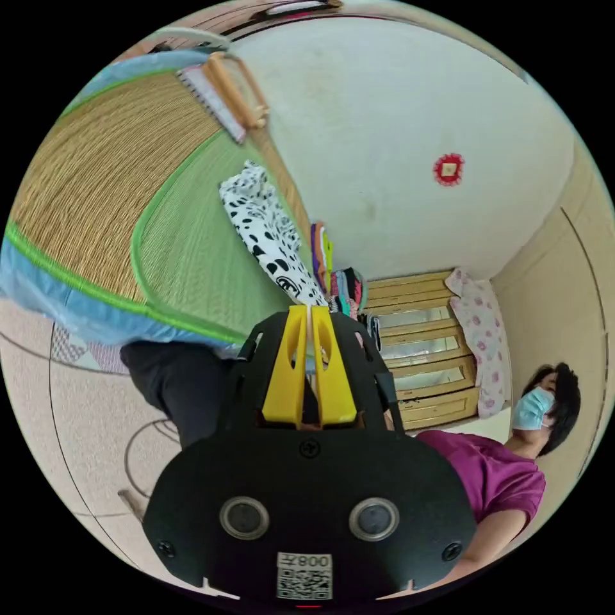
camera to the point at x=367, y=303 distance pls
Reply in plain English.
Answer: Its depth is about 89.1 in.
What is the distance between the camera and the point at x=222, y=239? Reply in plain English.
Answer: It's about 14.9 in away.
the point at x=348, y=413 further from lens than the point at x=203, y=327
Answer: No.
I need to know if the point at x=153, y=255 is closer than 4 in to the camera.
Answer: No.
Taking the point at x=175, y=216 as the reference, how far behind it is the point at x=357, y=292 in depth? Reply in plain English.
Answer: Just about 62.0 in.
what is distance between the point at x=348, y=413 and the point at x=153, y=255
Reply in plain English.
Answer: The distance is about 12.7 in.
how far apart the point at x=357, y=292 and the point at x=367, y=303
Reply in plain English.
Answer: It comes to 20.1 in.
